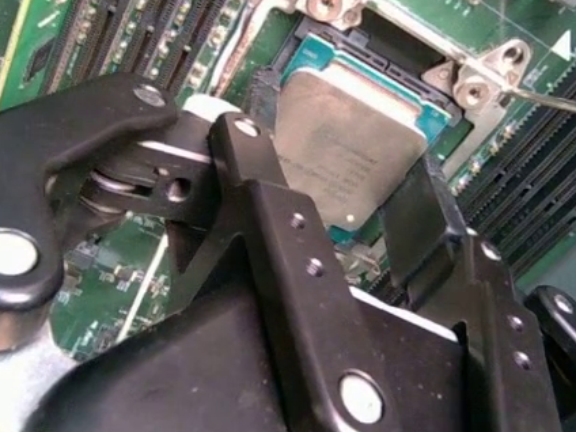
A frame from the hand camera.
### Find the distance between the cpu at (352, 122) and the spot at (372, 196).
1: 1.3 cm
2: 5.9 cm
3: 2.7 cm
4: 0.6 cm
3

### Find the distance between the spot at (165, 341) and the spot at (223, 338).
0.8 cm.

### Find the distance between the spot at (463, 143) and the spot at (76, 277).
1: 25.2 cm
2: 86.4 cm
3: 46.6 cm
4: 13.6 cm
4

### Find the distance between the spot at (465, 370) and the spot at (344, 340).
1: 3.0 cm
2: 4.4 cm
1

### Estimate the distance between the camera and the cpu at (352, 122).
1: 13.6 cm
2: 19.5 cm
1

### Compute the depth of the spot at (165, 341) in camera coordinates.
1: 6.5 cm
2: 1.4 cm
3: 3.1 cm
1

